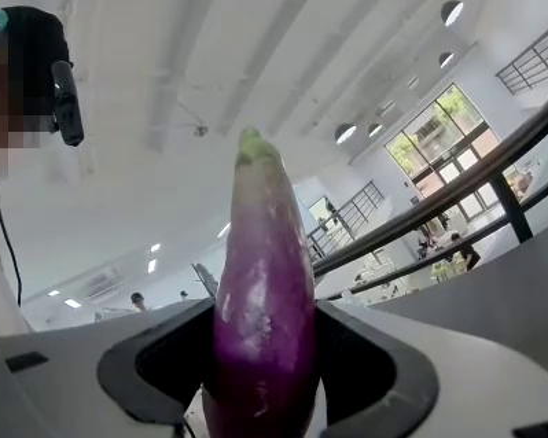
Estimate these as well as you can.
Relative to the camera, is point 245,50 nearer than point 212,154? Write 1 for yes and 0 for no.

1

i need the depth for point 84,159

In camera coordinates, point 84,159 has a depth of 198 cm.

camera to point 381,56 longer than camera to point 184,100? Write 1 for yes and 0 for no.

1

